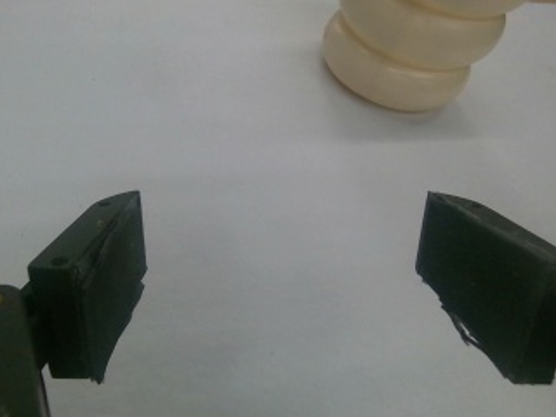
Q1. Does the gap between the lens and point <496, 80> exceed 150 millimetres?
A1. yes

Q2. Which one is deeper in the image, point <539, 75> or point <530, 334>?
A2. point <539, 75>

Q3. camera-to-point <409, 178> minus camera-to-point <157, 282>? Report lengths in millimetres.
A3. 76

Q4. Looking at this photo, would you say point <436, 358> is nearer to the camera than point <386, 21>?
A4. yes

